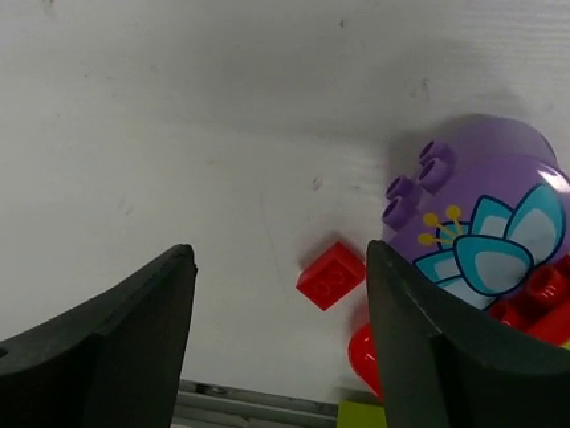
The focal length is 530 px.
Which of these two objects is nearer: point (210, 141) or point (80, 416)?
point (80, 416)

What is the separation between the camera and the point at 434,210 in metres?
0.15

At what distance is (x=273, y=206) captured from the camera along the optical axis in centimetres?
20.9

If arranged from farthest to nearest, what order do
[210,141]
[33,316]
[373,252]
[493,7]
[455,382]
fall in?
[33,316] > [210,141] > [493,7] > [373,252] > [455,382]

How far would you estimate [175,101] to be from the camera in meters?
0.20

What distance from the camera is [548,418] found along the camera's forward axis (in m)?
0.05

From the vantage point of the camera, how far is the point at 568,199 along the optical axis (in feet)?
0.44

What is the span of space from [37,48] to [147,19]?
49mm

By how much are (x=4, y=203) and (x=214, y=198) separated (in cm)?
10.3

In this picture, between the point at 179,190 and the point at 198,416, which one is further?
the point at 198,416

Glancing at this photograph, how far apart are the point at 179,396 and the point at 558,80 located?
9.02 inches

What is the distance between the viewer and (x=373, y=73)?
0.17m

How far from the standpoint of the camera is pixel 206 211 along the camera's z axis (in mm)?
217

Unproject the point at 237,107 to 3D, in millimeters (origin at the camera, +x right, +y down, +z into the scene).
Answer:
(-17, -39, 193)

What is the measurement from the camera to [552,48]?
0.519 ft

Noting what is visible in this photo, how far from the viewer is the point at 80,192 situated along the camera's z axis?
0.23 meters

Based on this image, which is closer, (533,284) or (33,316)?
(533,284)

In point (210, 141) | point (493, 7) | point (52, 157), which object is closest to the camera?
point (493, 7)

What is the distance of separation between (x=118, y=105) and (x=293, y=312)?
0.370 ft

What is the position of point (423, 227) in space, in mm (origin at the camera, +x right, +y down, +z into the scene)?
(40, 4, 150)

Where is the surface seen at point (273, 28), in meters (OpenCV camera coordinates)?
(-0.004, -0.063, 0.176)

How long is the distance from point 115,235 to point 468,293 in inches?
6.02

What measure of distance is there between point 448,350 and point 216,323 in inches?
7.21
